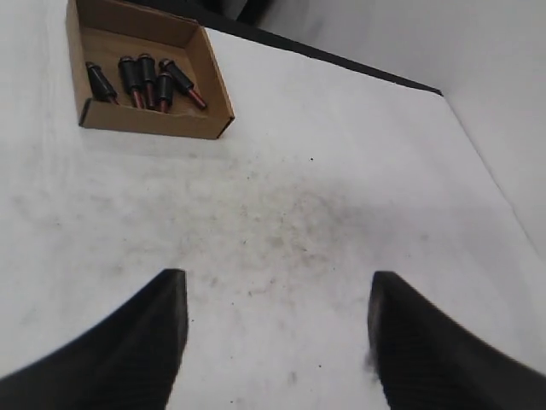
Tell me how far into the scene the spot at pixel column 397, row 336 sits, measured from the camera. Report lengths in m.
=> That's 0.097 meters.
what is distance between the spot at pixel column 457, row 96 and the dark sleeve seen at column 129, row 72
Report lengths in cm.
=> Roughly 71.0 centimeters.
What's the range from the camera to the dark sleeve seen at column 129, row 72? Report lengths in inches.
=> About 17.7 inches from the camera.
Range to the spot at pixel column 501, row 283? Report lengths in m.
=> Roughly 0.639 meters from the viewpoint.
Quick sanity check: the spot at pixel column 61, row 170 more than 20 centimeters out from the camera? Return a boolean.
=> True
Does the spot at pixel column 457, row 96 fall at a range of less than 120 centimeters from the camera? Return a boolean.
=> True
